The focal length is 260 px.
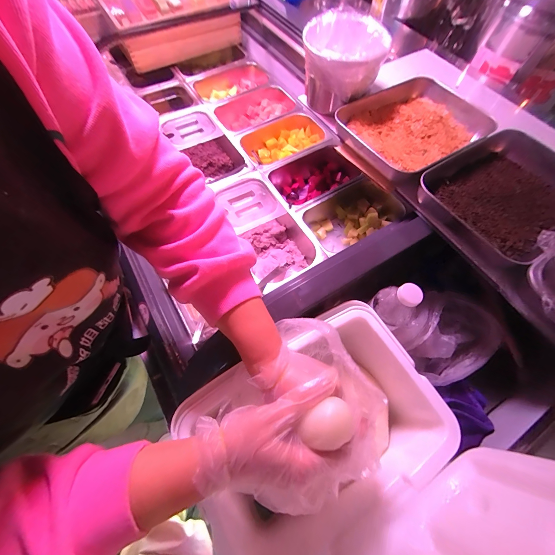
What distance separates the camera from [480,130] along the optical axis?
1.683 ft

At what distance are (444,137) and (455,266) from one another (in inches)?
10.26

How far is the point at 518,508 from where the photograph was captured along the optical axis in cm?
22.5

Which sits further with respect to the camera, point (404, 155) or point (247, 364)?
point (404, 155)

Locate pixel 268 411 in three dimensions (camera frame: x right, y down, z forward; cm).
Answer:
(-0.8, 12.3, 23.9)

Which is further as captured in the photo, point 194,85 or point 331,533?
point 194,85

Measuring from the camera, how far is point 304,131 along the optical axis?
0.809 m

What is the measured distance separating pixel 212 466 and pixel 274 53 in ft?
3.438

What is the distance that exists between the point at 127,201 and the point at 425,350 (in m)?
0.525

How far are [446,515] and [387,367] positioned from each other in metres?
0.167

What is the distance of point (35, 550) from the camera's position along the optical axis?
0.177 m

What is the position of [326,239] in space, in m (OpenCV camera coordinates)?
(0.134, -0.105, 0.714)

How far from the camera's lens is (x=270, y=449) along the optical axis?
0.222 metres

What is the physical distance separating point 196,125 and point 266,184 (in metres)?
0.319

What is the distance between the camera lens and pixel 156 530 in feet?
1.509

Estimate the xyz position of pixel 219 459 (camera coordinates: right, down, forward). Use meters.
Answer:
(-0.049, 0.155, 0.221)

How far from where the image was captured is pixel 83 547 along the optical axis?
19.0 centimetres

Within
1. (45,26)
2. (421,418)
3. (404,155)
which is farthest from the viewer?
(404,155)

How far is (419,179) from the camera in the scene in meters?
0.414

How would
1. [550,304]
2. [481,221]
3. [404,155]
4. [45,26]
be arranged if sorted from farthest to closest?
[404,155]
[481,221]
[550,304]
[45,26]

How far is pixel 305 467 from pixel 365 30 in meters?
0.704

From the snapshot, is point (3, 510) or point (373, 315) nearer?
point (3, 510)

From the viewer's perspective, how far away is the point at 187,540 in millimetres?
451
